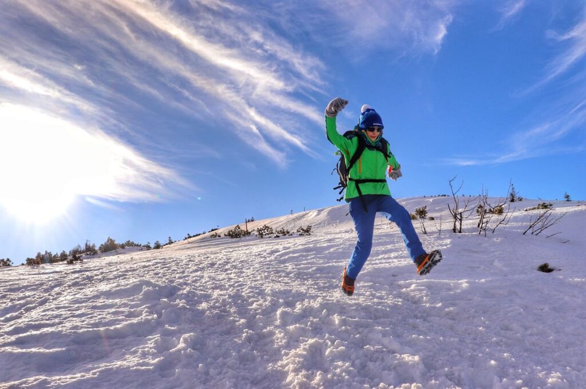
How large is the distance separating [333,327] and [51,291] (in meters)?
3.60

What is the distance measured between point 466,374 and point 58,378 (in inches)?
98.0

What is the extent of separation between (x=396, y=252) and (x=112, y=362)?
4.25m

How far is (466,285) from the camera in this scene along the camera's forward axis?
344cm

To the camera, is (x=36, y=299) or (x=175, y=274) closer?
(x=36, y=299)

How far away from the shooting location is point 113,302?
10.9ft

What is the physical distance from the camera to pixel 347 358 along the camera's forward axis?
2.21 m

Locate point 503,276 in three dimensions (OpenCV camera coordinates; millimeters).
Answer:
(2436, 954, 3756)

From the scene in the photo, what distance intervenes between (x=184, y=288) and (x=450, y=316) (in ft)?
9.57

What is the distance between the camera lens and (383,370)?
2061 millimetres

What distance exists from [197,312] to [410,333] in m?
1.94

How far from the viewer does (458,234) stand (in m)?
5.93

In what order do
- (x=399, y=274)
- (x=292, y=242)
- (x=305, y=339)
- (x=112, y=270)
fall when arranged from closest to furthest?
(x=305, y=339), (x=399, y=274), (x=112, y=270), (x=292, y=242)

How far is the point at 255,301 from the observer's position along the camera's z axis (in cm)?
341

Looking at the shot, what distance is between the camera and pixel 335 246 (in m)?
6.47

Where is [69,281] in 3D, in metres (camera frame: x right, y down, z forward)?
(-3.13, 1.22, 4.55)

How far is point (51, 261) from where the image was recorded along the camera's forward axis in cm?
950

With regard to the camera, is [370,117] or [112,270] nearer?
[370,117]

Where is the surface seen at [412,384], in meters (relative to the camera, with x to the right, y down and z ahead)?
(0.70, 1.11, 1.91)

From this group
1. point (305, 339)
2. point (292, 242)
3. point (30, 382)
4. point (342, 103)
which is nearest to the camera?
point (30, 382)

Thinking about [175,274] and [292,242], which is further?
[292,242]

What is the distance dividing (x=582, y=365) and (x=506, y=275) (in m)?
1.97

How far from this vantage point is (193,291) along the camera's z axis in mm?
3807
